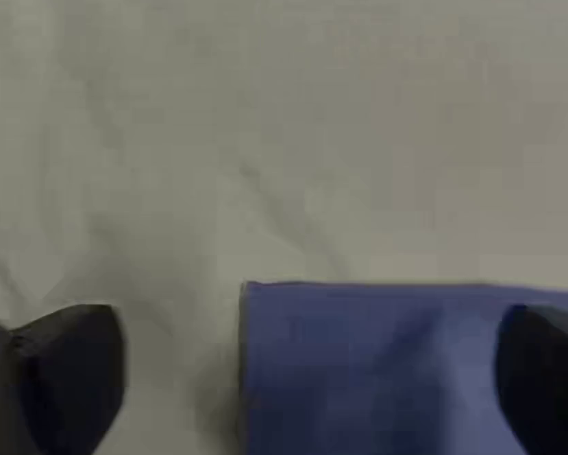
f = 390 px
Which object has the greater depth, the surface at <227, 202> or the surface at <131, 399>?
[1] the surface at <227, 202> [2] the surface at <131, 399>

[1]

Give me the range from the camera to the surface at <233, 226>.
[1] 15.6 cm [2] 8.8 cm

[1]

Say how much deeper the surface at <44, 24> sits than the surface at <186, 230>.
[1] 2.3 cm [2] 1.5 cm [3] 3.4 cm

[3]

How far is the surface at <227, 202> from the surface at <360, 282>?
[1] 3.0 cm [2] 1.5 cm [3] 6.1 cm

[3]

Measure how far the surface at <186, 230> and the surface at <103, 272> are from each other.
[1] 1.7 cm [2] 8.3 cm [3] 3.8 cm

[3]

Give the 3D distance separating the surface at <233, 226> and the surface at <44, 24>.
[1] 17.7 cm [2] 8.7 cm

[1]

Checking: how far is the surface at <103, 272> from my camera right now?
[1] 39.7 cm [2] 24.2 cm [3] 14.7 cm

[3]

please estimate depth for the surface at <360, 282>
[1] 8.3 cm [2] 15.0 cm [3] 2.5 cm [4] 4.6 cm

[2]

